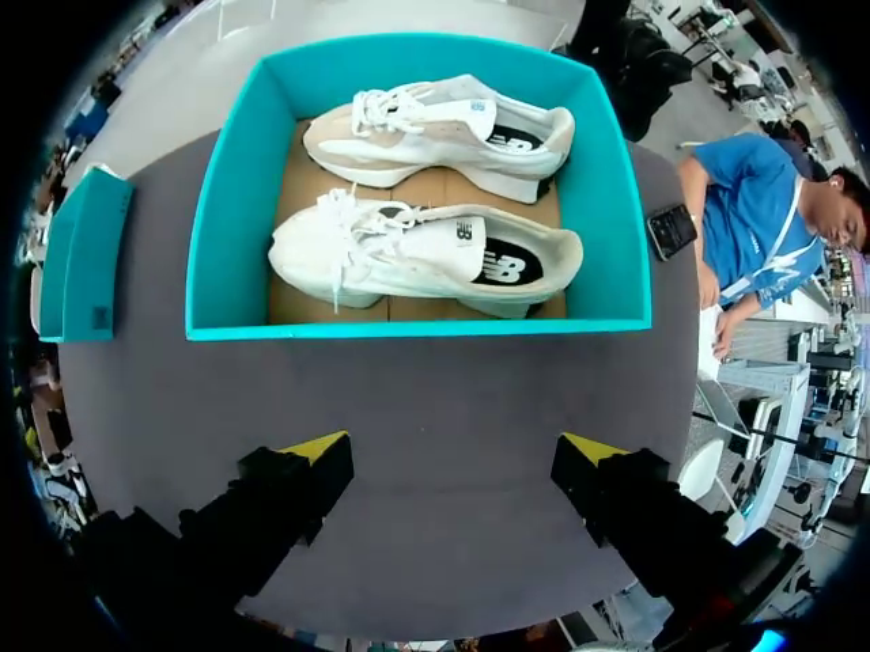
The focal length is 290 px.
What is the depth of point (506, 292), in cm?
20.9
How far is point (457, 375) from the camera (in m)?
0.32
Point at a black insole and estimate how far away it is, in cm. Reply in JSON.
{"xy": [511, 265], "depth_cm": 27.1}
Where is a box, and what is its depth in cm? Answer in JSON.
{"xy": [219, 281], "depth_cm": 18.4}
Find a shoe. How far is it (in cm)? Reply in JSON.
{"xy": [509, 143], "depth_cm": 26.6}
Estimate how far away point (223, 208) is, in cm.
17.3
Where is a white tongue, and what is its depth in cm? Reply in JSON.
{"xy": [451, 245], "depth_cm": 20.8}
